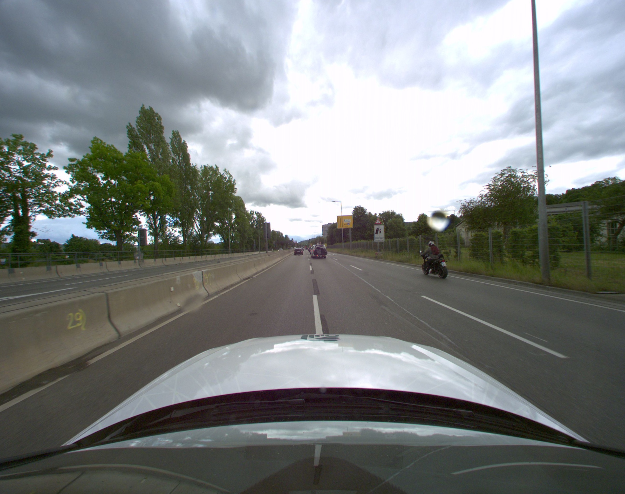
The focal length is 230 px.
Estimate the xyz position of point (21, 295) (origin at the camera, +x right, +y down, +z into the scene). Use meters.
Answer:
(-11.06, 1.82, 8.75)

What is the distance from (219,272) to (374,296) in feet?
19.2

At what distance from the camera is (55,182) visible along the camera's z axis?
743 inches

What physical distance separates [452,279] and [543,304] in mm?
4099

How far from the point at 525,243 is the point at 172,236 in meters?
48.4

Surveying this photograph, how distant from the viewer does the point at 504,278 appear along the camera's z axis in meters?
9.03

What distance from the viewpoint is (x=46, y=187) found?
1736 centimetres

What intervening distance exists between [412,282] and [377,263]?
34.7 feet

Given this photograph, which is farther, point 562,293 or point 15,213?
point 15,213

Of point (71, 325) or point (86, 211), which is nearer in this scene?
point (71, 325)

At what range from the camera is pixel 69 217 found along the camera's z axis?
74.5 ft

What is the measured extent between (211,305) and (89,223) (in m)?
29.6

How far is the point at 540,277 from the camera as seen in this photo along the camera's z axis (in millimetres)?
7931

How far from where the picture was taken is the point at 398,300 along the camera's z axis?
6464 millimetres

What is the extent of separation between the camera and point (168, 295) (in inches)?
225

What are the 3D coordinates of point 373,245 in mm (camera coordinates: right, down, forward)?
(8176, -53, 34021)

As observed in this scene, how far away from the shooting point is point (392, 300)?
6.54 m

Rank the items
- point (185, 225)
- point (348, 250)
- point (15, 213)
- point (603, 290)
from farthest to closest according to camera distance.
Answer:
point (348, 250)
point (185, 225)
point (15, 213)
point (603, 290)

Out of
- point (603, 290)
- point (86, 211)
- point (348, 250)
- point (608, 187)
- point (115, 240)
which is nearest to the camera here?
point (603, 290)

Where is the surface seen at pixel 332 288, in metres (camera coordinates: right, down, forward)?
(0.56, 1.55, 8.52)

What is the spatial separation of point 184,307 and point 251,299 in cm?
171

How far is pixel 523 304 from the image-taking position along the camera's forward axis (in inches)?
228

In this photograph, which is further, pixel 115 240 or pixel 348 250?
pixel 348 250
